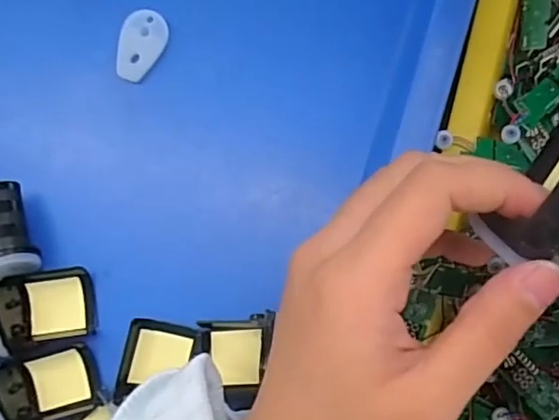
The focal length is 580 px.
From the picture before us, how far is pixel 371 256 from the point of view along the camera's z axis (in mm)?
149

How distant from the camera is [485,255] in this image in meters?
0.243

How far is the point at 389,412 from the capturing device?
15.1cm

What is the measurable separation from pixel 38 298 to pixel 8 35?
0.136 meters

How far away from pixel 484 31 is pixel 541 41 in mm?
30

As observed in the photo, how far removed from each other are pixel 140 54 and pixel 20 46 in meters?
0.064

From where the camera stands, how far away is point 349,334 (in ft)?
0.490

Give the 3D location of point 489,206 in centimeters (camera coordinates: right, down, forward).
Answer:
(5.8, -0.1, 15.3)

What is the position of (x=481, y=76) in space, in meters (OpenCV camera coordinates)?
(0.090, -0.059, 0.247)

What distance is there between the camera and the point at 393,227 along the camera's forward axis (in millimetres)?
149

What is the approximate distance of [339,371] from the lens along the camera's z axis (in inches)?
5.96

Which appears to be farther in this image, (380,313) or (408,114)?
(408,114)

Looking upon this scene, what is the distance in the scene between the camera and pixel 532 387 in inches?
8.70

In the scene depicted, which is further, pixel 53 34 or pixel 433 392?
pixel 53 34

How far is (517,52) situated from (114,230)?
0.694 feet

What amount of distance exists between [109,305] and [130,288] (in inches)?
0.47

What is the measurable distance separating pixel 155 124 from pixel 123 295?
8.6 cm

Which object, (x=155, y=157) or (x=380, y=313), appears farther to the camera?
(x=155, y=157)

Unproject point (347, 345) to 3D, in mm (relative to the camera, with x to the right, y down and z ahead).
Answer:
(18, 35, 150)

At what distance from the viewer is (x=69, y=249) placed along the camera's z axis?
0.967 ft

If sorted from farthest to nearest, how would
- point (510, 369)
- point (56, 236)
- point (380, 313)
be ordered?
point (56, 236)
point (510, 369)
point (380, 313)

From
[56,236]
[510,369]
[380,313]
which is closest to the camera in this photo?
[380,313]

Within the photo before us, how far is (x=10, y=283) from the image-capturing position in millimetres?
284
